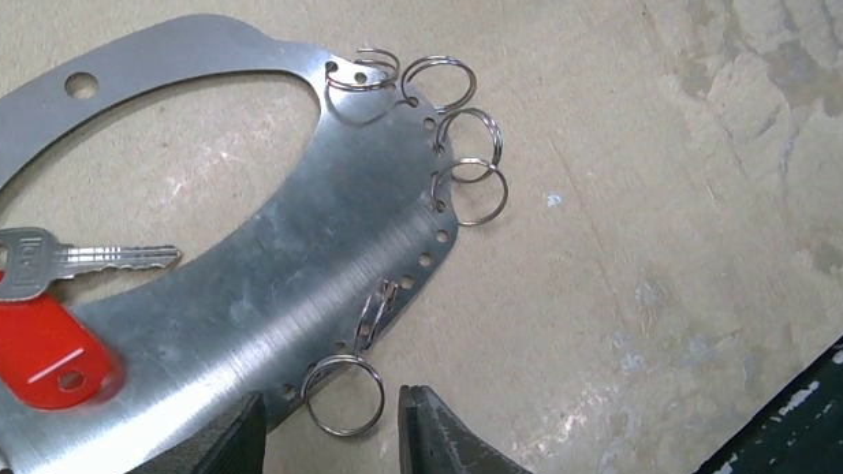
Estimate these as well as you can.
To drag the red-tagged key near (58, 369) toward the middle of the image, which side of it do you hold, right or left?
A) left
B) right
B)
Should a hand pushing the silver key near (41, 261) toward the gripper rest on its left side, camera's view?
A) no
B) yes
B)
